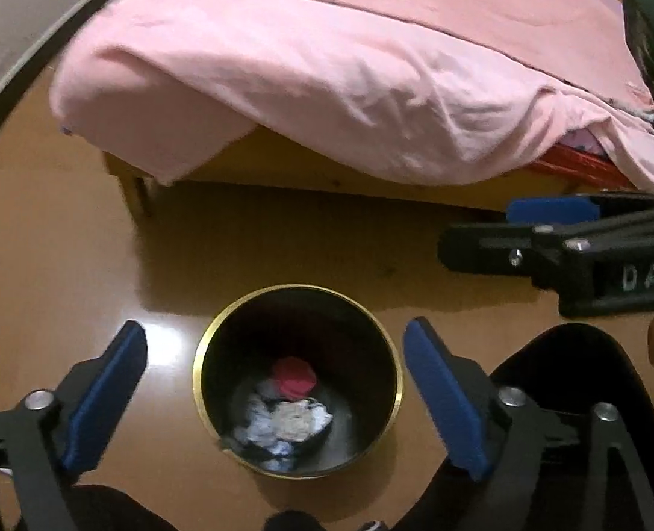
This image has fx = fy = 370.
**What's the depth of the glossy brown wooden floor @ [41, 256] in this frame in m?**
0.608

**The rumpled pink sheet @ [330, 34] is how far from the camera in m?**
0.456

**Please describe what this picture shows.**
Black grippers with blue pads are positioned around a dark, gold-rimmed bin holding a few discarded items, on a shiny brown floor beside a wooden bed covered in pink fabric.

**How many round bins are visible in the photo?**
One

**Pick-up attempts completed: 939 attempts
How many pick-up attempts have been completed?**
939 attempts have been completed.

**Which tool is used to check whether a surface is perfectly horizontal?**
A spirit level

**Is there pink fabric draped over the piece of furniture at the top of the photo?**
Yes, there is

